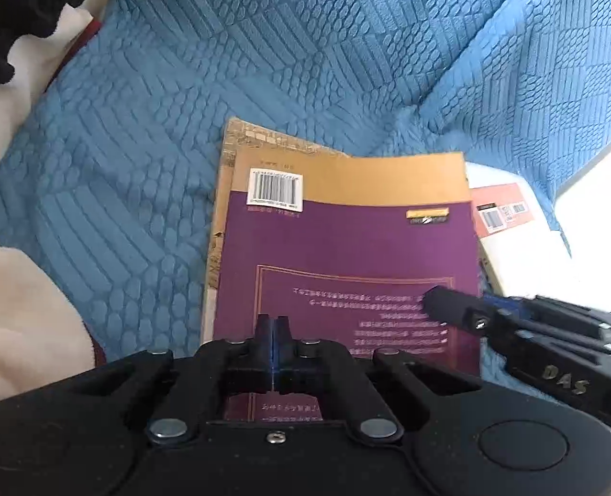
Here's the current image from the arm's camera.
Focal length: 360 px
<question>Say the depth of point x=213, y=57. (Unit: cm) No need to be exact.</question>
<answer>about 28 centimeters</answer>
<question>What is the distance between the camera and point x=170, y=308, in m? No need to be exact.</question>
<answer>about 0.18 meters</answer>
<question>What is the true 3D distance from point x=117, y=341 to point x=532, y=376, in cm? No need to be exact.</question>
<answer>about 21 centimeters</answer>
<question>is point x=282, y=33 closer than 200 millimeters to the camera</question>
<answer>no</answer>
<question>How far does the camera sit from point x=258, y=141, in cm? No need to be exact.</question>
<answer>about 25 centimeters</answer>
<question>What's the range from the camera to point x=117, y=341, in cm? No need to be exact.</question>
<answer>about 16 centimeters</answer>
